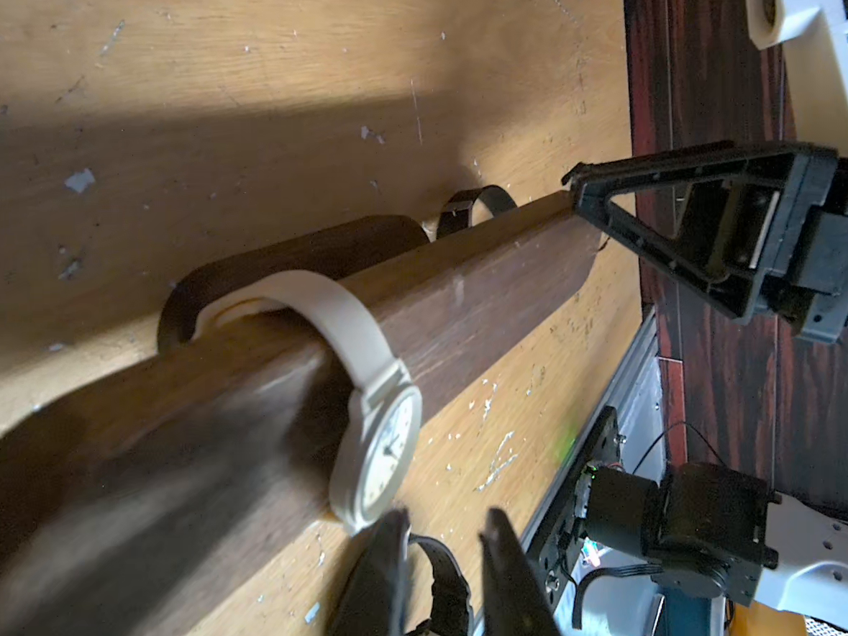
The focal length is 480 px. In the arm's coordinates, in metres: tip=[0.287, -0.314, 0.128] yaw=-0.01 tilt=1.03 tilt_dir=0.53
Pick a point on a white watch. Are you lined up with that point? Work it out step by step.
White watch: at (377, 448)
Where the gripper would land if it went straight down: (351, 498)
Gap right in the image: about 0.002 m
Gap up in the image: about 0.011 m
Image right, in the arm's axes = (cos(yaw), sin(yaw)) = (cos(-0.01), sin(-0.01)) = (1.000, -0.010)
Image up, in the arm's axes = (-sin(yaw), cos(yaw)) = (0.010, 1.000)
Move = gap right * image right + gap up * image up = 0.002 * (1.000, -0.010) + 0.011 * (0.010, 1.000) = (0.002, 0.011) m
New position = tip + move = (0.287, -0.314) + (0.002, 0.011) = (0.289, -0.303) m
Distance to move = sqrt(0.002^2 + 0.011^2) = 0.011 m
Lined up (within 0.02 m)? 0.011 < 0.02, so yes
